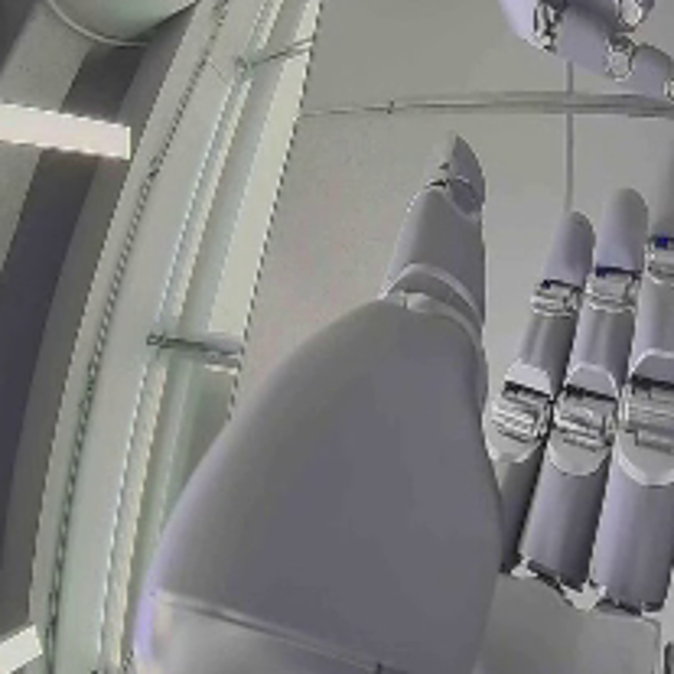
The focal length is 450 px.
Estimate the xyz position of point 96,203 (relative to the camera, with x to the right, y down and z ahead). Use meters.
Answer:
(-0.914, -0.380, 1.532)

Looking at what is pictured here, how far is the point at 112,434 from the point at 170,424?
25.6 cm

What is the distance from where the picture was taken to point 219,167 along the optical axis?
159.7 centimetres

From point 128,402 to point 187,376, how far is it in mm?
280

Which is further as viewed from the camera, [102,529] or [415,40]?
[102,529]

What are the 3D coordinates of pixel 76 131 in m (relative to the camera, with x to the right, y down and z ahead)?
(-0.798, -0.468, 1.176)

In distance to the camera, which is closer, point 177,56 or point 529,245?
point 529,245

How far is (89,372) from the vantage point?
151.6 cm

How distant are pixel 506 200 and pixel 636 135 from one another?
303 mm

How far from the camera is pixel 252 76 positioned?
1.64 metres

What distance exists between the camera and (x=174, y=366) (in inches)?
63.38

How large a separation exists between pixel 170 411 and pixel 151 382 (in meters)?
0.13

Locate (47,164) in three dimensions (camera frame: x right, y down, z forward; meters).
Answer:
(-1.199, -0.529, 1.580)

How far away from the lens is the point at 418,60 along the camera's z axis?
973mm

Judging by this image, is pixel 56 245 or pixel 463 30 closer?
pixel 463 30

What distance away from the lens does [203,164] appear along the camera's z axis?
1645 millimetres

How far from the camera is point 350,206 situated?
100.1cm

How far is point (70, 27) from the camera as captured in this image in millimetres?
1497

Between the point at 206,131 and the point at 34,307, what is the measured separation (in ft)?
2.87

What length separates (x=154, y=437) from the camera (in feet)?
5.32

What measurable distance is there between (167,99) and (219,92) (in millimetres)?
217
